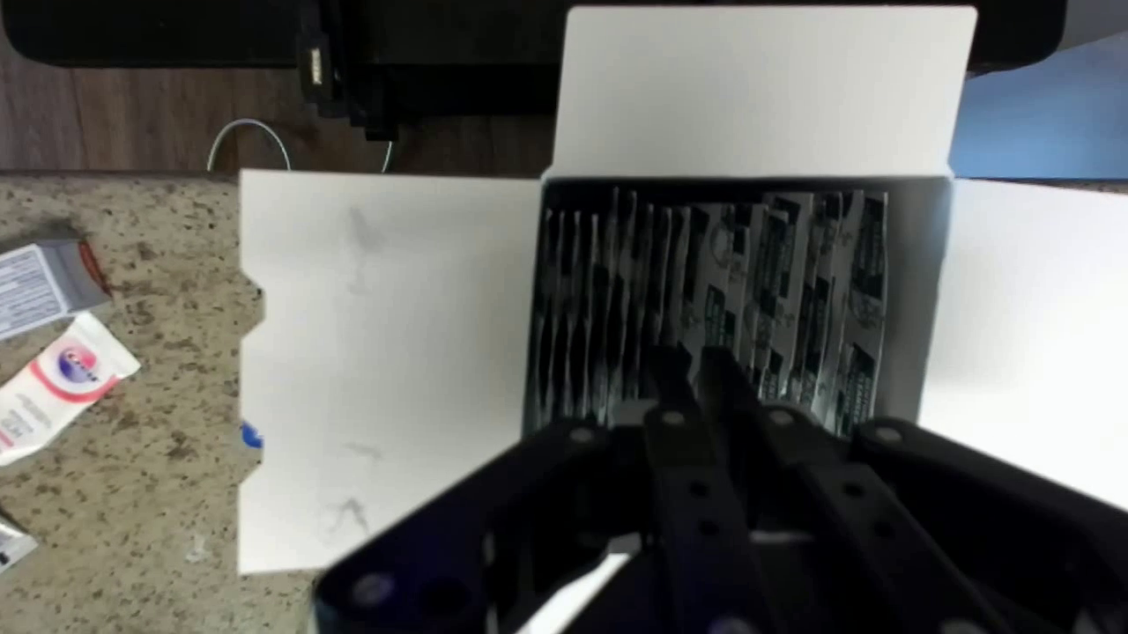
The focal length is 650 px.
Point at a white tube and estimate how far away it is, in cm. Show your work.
Location: (84, 362)
Edges: (28, 363), (73, 419)
Size in the image = √((73 - 28)² + (419 - 363)²) = 72 px
Actual size ≈ 3.3 cm
Depth = focal length × actual size / size in the image = 650 × 3.3 / 72 = 29.8 cm
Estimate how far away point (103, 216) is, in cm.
30.2
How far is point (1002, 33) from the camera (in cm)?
36.5
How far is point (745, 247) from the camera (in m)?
0.198
